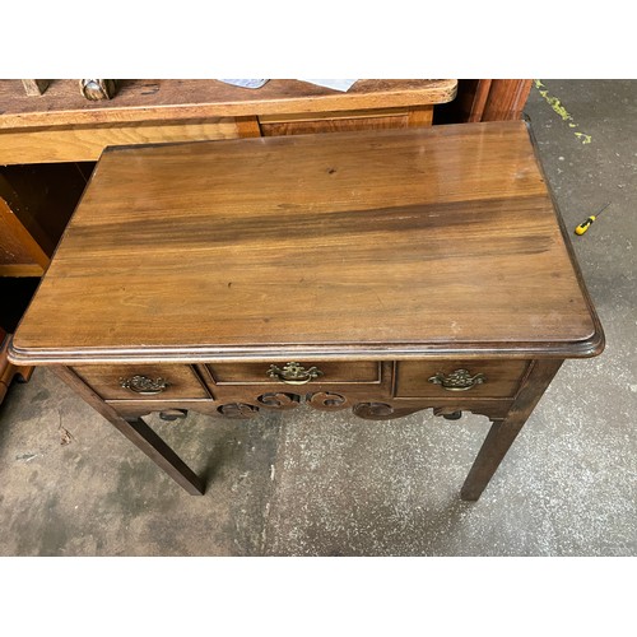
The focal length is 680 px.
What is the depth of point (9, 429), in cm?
175.4
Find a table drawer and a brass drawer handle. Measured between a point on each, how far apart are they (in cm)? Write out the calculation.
Table drawer: at (297, 372), depth ~ 105.7 cm
Brass drawer handle: at (458, 380), depth ~ 105.3 cm
Difference across the image ~ 25.0 cm
Depth difference = 105.7 - 105.3 = 0.4 cm
Distance = sqrt(difference across the image**2 + depth difference**2) = sqrt(25.0**2 + 0.4**2) = 25.0 cm
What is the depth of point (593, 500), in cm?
149.6
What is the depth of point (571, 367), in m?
1.722
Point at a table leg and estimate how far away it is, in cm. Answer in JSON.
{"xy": [138, 435], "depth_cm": 129.0}
